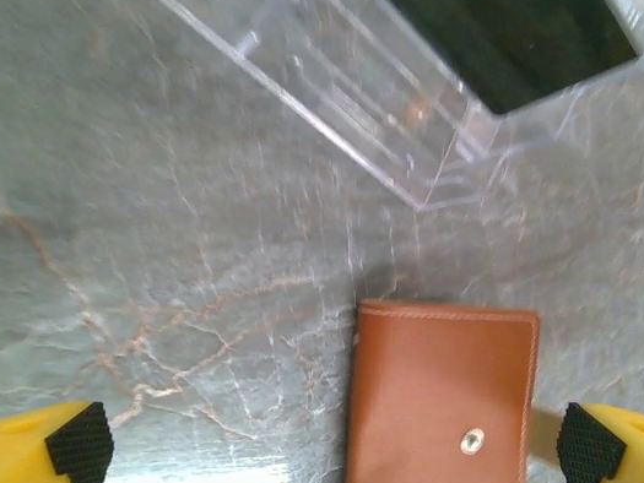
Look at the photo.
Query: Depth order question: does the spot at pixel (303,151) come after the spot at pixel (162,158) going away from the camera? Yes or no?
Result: yes
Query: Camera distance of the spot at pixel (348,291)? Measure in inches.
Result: That's 7.4 inches.
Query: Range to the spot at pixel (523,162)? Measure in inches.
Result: Close to 9.6 inches.
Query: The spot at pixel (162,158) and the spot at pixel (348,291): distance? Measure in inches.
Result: The distance is about 3.3 inches.
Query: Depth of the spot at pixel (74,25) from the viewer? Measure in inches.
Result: Roughly 5.3 inches.
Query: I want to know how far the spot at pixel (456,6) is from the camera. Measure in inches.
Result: Approximately 5.9 inches.
